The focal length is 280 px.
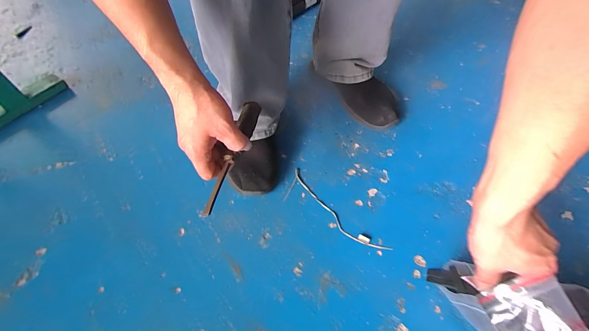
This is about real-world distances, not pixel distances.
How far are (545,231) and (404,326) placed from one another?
210mm

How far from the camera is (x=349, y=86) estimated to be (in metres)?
0.610

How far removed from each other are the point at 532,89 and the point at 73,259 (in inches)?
24.57

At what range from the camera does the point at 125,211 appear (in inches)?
19.78

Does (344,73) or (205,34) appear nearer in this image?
(205,34)

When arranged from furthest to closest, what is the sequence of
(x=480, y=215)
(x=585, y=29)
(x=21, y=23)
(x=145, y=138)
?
(x=21, y=23) → (x=145, y=138) → (x=480, y=215) → (x=585, y=29)

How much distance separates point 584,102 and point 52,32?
1236mm

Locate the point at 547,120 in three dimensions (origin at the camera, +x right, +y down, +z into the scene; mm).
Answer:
(189, -33, 211)

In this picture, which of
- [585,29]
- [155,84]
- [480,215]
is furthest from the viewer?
[155,84]

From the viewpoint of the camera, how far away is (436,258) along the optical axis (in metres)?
0.438

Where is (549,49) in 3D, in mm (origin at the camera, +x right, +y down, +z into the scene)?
(169, -77, 187)

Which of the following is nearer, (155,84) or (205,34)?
(205,34)

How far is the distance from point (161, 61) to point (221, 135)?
10.0 centimetres

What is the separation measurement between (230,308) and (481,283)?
13.31 inches

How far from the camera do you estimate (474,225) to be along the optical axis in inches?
12.28

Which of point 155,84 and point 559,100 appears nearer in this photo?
point 559,100

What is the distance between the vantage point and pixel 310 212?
0.494 meters

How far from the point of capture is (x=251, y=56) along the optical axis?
400 mm

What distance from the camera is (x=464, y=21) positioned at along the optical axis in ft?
3.072

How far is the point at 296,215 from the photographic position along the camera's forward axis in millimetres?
490

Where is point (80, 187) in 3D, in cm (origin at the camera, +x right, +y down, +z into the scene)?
(-40.5, 4.1, 53.3)

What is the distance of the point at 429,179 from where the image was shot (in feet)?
1.733

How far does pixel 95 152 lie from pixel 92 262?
243mm
